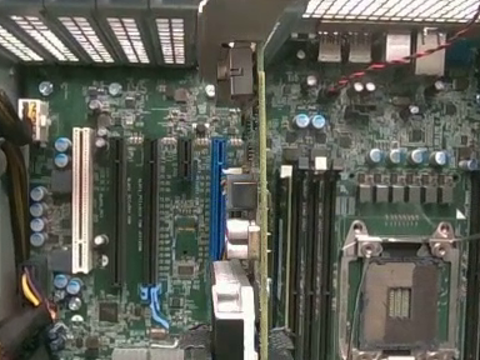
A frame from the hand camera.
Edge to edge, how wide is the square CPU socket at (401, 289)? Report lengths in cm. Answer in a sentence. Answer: A grasp on the square CPU socket at (401, 289) requires a jaw opening of about 4.9cm.
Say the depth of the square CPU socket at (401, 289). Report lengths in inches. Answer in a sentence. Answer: The square CPU socket at (401, 289) is at a depth of 12.2in.
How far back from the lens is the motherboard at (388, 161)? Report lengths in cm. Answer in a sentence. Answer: The camera is separated from the motherboard at (388, 161) by 30.7cm.
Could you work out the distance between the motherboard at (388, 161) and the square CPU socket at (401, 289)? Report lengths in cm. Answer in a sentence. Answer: The motherboard at (388, 161) and the square CPU socket at (401, 289) sit about 8.1cm from each other.
